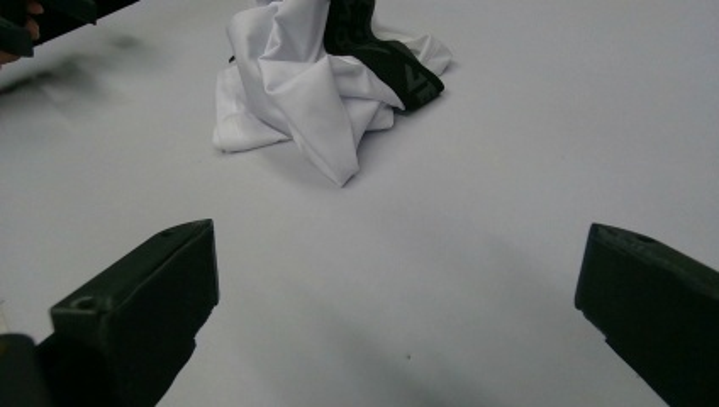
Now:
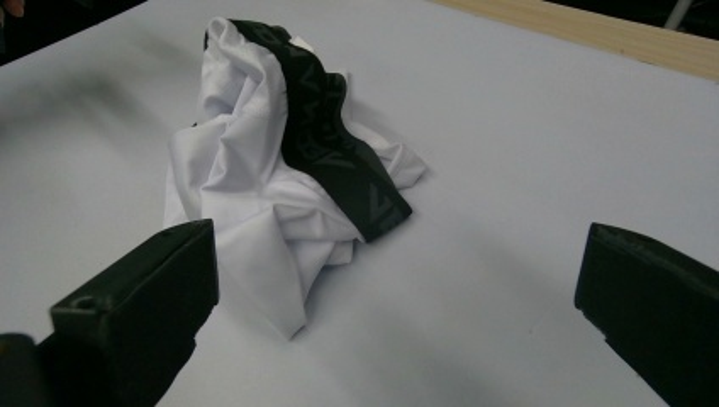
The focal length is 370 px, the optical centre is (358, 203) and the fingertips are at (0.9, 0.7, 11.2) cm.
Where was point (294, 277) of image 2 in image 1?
[347, 124]
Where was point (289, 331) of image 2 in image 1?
[342, 177]
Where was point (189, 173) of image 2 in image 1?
[247, 47]
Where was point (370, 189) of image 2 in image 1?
[405, 67]
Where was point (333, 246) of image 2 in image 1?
[377, 106]
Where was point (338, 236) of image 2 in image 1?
[382, 96]
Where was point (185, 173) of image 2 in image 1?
[244, 47]
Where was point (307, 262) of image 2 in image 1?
[356, 115]
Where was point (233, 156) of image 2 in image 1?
[285, 34]
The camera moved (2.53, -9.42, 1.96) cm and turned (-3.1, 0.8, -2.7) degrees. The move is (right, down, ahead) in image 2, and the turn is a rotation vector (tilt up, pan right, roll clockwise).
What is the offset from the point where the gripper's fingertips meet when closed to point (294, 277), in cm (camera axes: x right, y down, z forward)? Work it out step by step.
In image 1: (347, 124)
Lens distortion: small
Corrected for the turn = (347, 124) rotated by (3.1, -0.8, 2.7) degrees = (346, 102)
Shift in y = 102 − 277 = -175 px
Pixels from centre = 102 − 203 = -101 px
Depth = (focal length × move down − pixels from centre × move ahead) ÷ shift = (370 × (-9.42) − (-101) × 1.96) ÷ (-175) = (-3485.4 − (-197.96)) ÷ (-175) = -3287.44 ÷ (-175) = 18.8 cm
Right of the camera = (x − centre x) × depth ÷ focal length = (294 − 358) × 18.8 ÷ 370 = -3.3 cm
Down from the camera = (y − centre y) × depth ÷ focal length = (277 − 203) × 18.8 ÷ 370 = 3.8 cm
From the fingertips = (right, down, depth) − fingertips = (-3.3, 3.8, 18.8) − (0.9, 0.7, 11.2) = (-4.2, 3.1, 7.6) cm
If I closed now, would that point be between the fingertips? no
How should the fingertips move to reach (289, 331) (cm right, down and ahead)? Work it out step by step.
In image 1: (342, 177)
Lens distortion: small
Corrected for the turn = (342, 177) rotated by (3.1, -0.8, 2.7) degrees = (338, 156)
Shift in y = 156 − 331 = -175 px
Pixels from centre = 156 − 203 = -47 px
Depth = (focal length × move down − pixels from centre × move ahead) ÷ shift = (370 × (-9.42) − (-47) × 1.96) ÷ (-175) = (-3485.4 − (-92.12)) ÷ (-175) = -3393.28 ÷ (-175) = 19.4 cm
Right of the camera = (x − centre x) × depth ÷ focal length = (289 − 358) × 19.4 ÷ 370 = -3.6 cm
Down from the camera = (y − centre y) × depth ÷ focal length = (331 − 203) × 19.4 ÷ 370 = 6.7 cm
From the fingertips = (right, down, depth) − fingertips = (-3.6, 6.7, 19.4) − (0.9, 0.7, 11.2) = (-4.5, 6.0, 8.2) cm
If I closed now, would that point be between the fingertips? no
